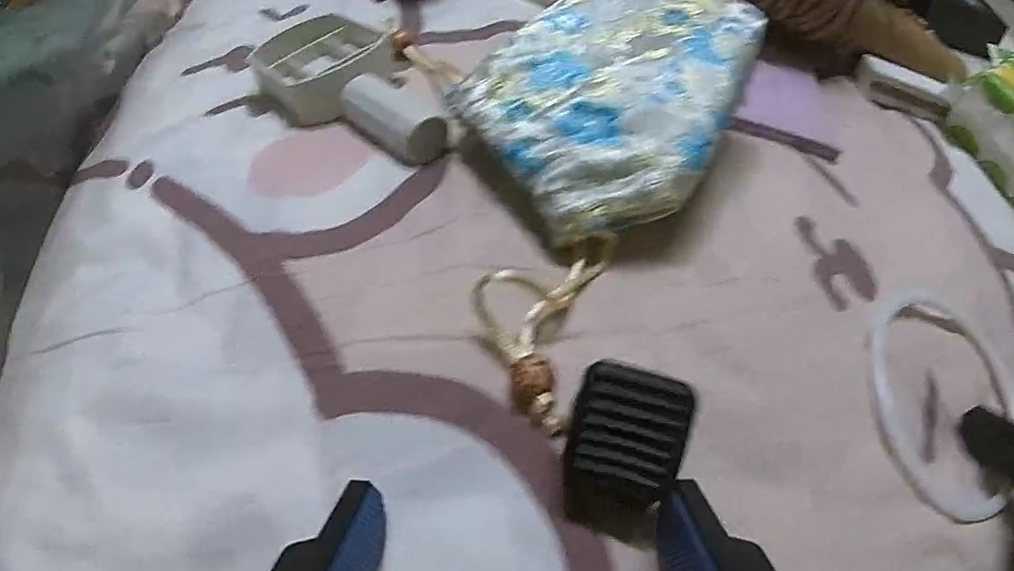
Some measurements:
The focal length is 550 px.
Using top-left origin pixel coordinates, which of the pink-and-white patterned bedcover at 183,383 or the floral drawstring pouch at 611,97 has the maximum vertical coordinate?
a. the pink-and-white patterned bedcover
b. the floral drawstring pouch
a. the pink-and-white patterned bedcover

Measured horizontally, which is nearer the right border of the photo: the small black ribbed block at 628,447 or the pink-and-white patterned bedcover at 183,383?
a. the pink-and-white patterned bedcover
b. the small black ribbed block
b. the small black ribbed block

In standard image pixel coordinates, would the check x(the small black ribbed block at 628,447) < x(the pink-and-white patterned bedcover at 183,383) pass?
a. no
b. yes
a. no

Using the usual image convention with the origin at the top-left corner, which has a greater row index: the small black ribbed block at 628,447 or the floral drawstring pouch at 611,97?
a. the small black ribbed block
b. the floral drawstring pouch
a. the small black ribbed block

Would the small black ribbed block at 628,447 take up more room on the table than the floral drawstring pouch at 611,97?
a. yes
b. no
b. no

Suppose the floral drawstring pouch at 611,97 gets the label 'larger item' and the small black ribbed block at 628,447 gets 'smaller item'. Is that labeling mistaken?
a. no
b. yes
a. no

